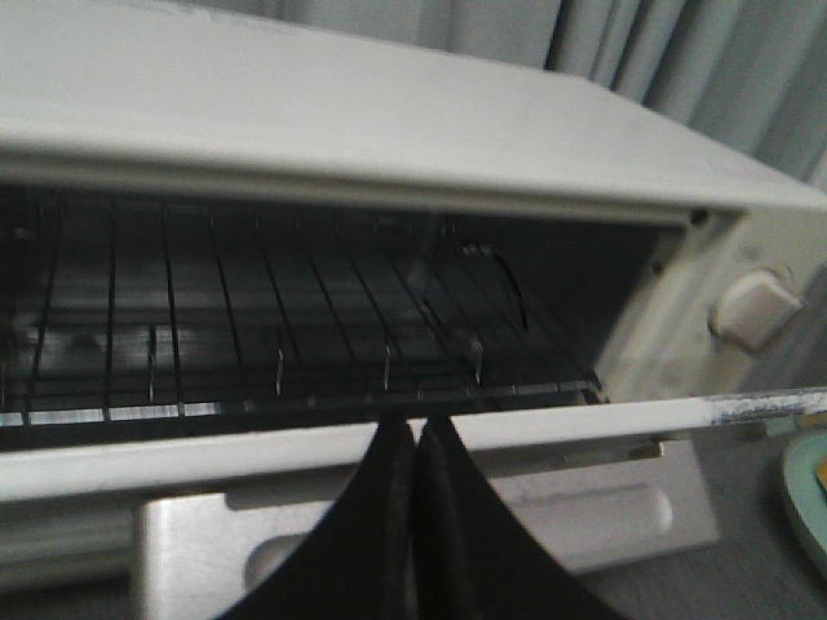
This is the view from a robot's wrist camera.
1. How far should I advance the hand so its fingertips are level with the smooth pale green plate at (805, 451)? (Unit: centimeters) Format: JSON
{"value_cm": 25}
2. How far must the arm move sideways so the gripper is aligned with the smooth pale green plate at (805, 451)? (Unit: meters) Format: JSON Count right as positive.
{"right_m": 0.25}
